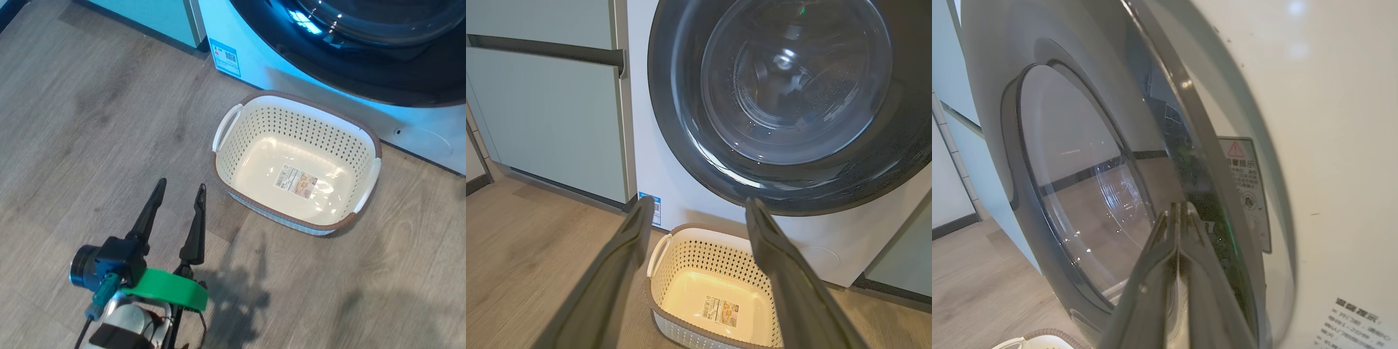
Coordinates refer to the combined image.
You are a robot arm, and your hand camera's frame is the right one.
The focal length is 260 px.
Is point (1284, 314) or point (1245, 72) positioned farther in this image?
point (1284, 314)

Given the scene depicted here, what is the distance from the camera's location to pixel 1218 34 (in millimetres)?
103

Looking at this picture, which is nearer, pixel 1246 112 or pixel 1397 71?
pixel 1397 71

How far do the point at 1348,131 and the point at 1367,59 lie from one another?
0.95 inches

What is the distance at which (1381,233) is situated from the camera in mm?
94

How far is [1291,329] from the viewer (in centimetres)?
14.2

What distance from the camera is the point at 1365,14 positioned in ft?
0.230

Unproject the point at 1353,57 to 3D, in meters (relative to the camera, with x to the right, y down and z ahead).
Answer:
(0.060, -0.038, 0.077)

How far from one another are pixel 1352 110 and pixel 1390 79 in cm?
1.4

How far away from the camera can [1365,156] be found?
87mm

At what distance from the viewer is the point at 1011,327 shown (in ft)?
2.135

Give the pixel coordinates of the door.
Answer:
(1082,172)

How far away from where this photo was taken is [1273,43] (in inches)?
3.59

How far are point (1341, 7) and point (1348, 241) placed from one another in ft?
0.291

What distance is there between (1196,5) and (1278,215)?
100mm

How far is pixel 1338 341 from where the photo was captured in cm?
12.5

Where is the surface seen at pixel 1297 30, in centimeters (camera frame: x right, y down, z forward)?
(4.5, -5.0, 8.4)

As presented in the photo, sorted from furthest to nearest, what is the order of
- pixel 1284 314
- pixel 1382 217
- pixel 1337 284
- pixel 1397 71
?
pixel 1284 314, pixel 1337 284, pixel 1382 217, pixel 1397 71
